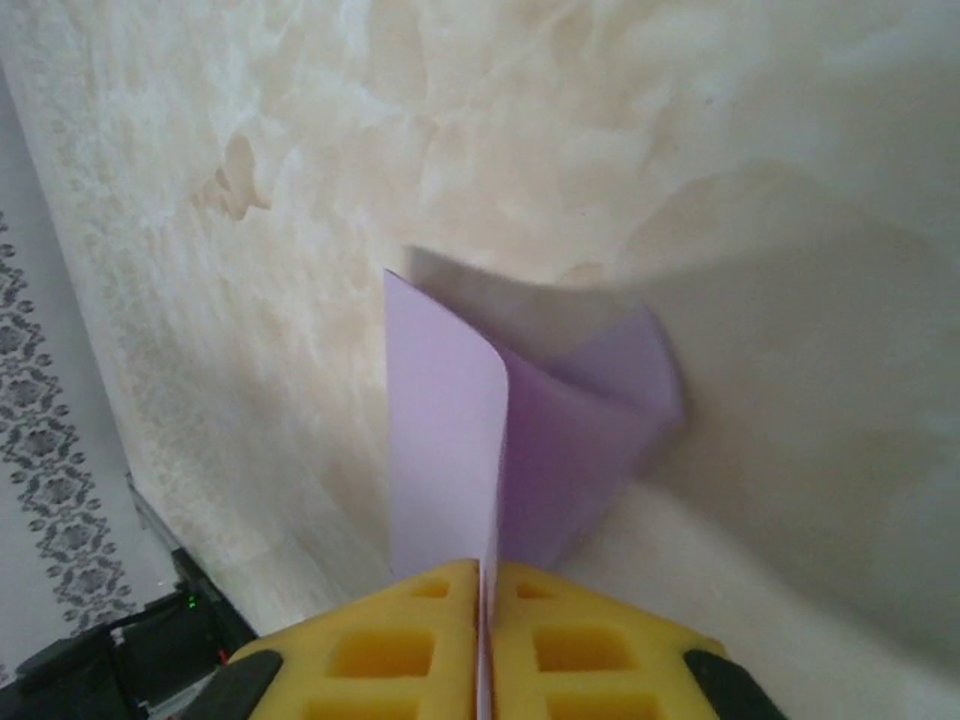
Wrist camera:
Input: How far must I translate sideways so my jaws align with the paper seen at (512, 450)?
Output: Right by 0.7 centimetres
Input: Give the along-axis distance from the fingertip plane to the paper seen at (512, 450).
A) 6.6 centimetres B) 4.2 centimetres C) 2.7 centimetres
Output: B) 4.2 centimetres
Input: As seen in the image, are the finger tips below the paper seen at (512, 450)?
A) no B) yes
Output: B) yes
